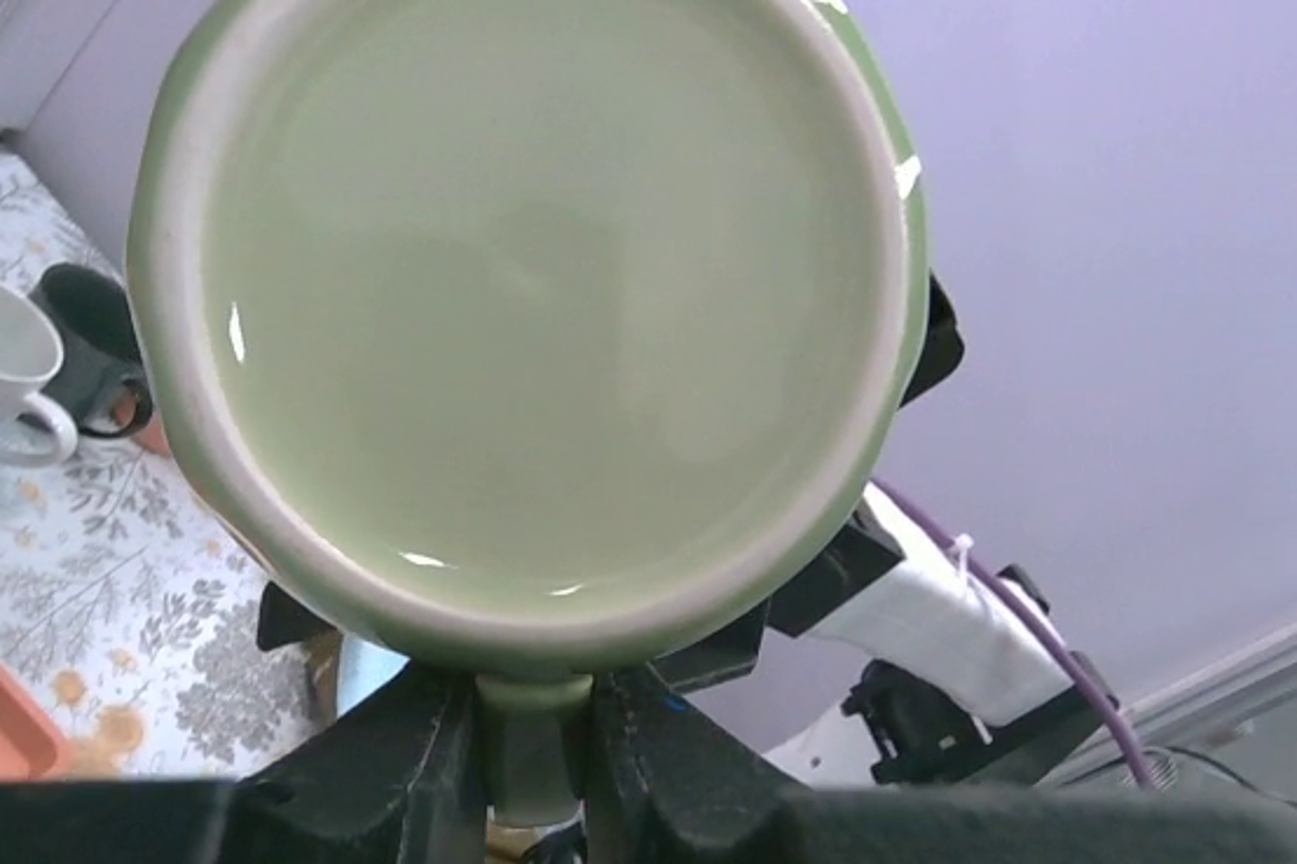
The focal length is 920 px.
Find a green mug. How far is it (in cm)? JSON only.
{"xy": [527, 242], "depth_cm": 9.2}
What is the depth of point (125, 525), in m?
0.66
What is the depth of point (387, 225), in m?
0.09
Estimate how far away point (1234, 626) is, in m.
0.76
